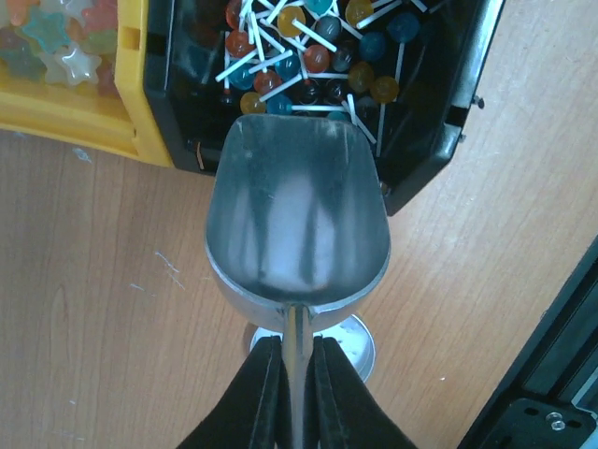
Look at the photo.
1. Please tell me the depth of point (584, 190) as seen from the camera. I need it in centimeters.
Roughly 21.7 cm.
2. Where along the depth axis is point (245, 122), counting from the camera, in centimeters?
Roughly 12.8 cm.
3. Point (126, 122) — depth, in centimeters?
Roughly 17.3 cm.
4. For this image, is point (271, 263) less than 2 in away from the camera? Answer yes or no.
No.
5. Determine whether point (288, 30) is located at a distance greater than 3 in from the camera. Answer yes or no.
Yes.
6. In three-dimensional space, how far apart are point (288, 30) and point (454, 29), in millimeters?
Roughly 79 mm.
